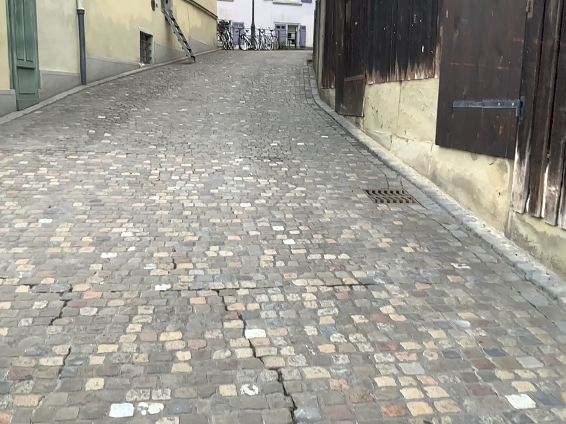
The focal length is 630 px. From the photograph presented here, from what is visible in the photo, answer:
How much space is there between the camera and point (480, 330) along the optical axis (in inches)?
124

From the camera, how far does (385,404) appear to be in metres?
2.49

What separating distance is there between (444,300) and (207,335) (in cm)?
134

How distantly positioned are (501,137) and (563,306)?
56.8 inches

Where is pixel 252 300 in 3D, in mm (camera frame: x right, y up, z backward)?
(-168, -480, -3401)

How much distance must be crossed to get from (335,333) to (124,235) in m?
1.91

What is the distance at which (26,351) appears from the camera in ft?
8.98

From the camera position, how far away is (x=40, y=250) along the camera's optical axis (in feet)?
13.1

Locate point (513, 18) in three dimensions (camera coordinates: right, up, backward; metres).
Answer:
(1.54, 1.30, -4.33)

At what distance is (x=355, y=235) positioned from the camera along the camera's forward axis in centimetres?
453

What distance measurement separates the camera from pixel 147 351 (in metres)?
2.81

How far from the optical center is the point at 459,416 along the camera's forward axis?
2.43 meters

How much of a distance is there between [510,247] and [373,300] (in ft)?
4.59

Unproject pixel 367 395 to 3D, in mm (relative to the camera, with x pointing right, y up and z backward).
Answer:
(339, -738, -2541)

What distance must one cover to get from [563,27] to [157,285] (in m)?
2.76

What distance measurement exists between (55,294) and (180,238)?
3.79 feet

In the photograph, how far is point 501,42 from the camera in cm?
449

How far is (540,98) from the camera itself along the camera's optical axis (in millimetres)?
3973
